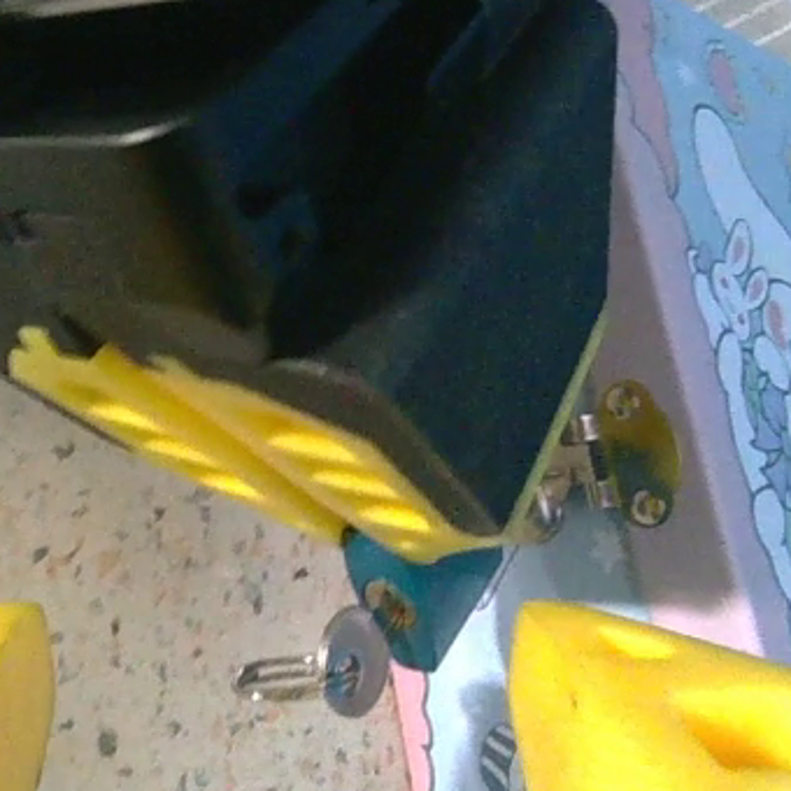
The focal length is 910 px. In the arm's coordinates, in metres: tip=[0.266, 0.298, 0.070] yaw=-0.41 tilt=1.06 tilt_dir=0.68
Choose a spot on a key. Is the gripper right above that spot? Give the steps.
Key: at (352, 643)
Where the gripper would land: (24, 670)
Offset right in the picture ≈ 0.032 m
Offset up in the picture ≈ 0.003 m
Picture right, in the arm's axes = (cos(yaw), sin(yaw)) = (cos(-0.41), sin(-0.41)) = (0.917, -0.399)
Picture up, in the arm's axes = (-sin(yaw), cos(yaw)) = (0.399, 0.917)
Move = offset right × picture right + offset up × picture up = 0.032 × (0.917, -0.399) + 0.003 × (0.399, 0.917) = (0.031, -0.010) m
New position = tip + move = (0.266, 0.298) + (0.031, -0.010) = (0.297, 0.288) m
Length of the move = √(0.031² + (-0.010)²) = 0.033 m
Lined up (within 0.02 m)? 0.033 ≥ 0.02, so no
